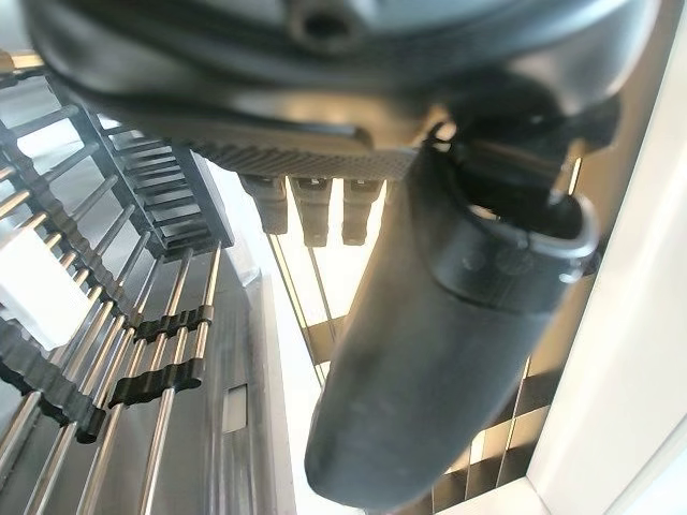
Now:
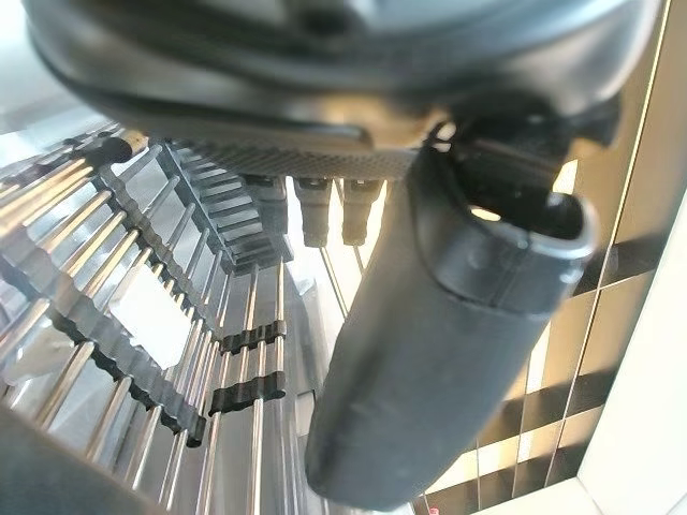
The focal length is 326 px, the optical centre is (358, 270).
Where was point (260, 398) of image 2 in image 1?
[171, 388]
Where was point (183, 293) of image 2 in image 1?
[87, 269]
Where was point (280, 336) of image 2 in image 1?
[205, 322]
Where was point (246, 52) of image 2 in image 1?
on the gripper
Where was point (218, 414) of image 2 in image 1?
[120, 406]
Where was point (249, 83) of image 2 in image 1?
on the gripper
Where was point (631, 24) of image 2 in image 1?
on the gripper
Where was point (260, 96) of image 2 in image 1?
on the gripper
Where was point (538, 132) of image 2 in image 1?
on the gripper
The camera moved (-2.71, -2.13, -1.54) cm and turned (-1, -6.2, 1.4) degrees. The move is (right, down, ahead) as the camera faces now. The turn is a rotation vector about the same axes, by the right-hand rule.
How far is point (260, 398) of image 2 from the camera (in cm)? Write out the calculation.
In image 1: (171, 388)
Lens distortion: small
Corrected for the turn = (171, 388) rotated by (1, 6.2, -1.4) degrees = (219, 379)
Parallax in x = 219 − 260 = -41 px
Pixels from centre = 219 − 358 = -139 px
Depth = (focal length × move right − pixels from centre × move ahead) / parallax = (326 × (-2.71) − (-139) × (-1.54)) / (-41) = (-883.46 − 214.06) / (-41) = -1097.52 / (-41) = 26.8 cm
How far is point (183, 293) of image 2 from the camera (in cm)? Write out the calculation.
In image 1: (87, 269)
Lens distortion: small
Corrected for the turn = (87, 269) rotated by (1, 6.2, -1.4) degrees = (142, 269)
Parallax in x = 142 − 183 = -41 px
Pixels from centre = 142 − 358 = -216 px
Depth = (focal length × move right − pixels from centre × move ahead) / parallax = (326 × (-2.71) − (-216) × (-1.54)) / (-41) = (-883.46 − 332.64) / (-41) = -1216.1 / (-41) = 29.7 cm
